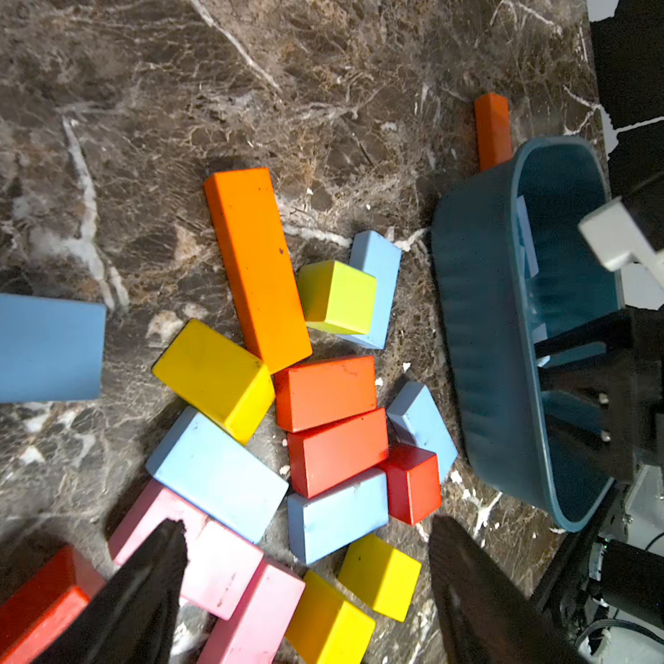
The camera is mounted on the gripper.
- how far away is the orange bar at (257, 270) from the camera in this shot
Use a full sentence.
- The orange bar at (257, 270) is at a depth of 17.1 centimetres.
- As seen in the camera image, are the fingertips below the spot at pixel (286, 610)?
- No.
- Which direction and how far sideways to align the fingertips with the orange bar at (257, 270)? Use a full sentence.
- The left/right gap between the gripper fingers and the orange bar at (257, 270) measures 2.0 centimetres to the left.
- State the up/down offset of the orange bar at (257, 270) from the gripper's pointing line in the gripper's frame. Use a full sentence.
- In the wrist camera image, the vertical offset of the orange bar at (257, 270) from the gripper's pointing line is 3.1 centimetres up.
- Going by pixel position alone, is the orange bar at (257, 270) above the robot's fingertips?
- Yes.
